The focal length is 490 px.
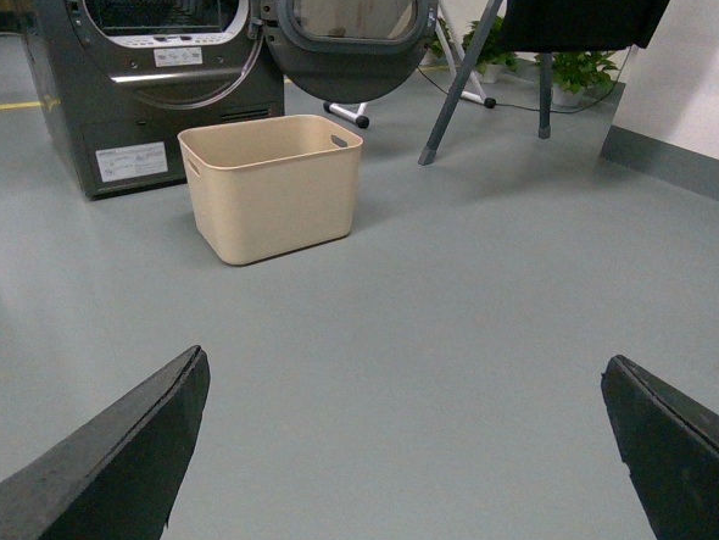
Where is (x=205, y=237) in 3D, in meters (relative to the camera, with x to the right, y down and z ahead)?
(-0.361, -0.076, 1.137)

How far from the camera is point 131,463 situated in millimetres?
72

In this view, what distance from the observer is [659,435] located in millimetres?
83

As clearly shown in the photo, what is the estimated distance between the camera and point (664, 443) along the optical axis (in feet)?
0.27

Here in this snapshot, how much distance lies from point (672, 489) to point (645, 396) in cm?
1.5

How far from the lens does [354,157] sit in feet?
3.57

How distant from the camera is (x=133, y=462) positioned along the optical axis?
0.238ft

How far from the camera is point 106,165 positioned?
122.6 centimetres

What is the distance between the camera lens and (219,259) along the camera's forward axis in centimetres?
112.0

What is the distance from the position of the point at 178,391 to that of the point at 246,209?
95.0 centimetres

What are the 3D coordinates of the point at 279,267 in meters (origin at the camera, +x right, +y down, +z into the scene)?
(-0.182, -0.005, 1.113)

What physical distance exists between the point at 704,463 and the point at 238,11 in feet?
4.69

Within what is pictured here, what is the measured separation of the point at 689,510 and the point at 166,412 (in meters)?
0.09

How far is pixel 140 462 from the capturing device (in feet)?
0.24

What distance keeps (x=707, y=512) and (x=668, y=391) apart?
0.02m

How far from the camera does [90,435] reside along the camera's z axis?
7.1 centimetres

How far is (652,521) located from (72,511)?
0.10 m

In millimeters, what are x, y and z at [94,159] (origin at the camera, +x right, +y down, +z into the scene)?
(-660, -276, 1204)
